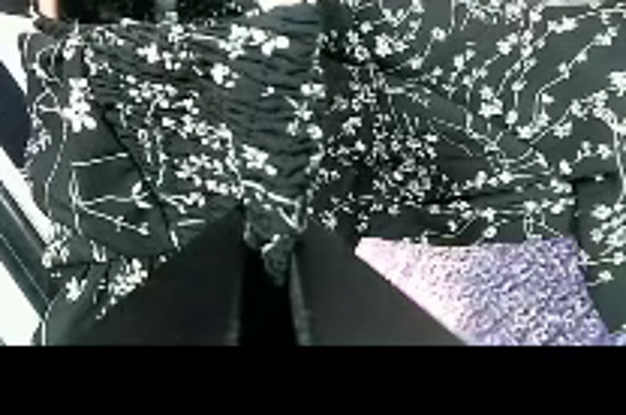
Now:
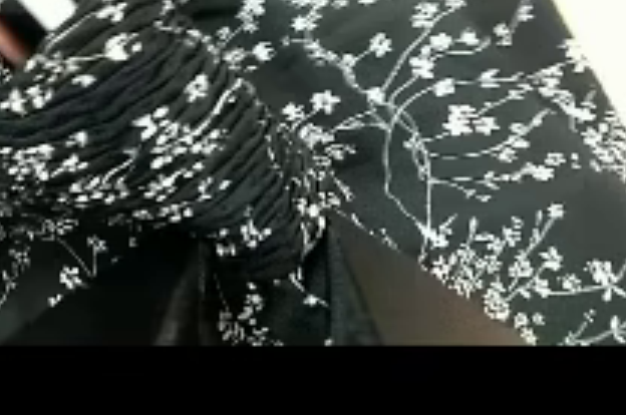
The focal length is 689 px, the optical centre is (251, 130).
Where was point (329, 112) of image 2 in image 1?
out of view
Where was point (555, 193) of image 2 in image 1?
out of view
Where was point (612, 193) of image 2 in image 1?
out of view
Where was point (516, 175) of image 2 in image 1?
out of view
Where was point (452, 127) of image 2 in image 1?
out of view
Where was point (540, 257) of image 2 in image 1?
out of view
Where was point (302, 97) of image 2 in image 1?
out of view
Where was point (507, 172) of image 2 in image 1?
out of view
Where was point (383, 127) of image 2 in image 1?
out of view
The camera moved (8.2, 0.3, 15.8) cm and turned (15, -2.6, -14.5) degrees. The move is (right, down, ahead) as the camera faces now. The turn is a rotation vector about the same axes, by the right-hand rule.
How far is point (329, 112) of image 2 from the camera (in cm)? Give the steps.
Match in image 1: out of view, so can't triangulate
Estimated depth ≈ 26.9 cm
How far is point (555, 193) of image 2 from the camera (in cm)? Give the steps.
Match in image 1: out of view, so can't triangulate
Estimated depth ≈ 25.2 cm
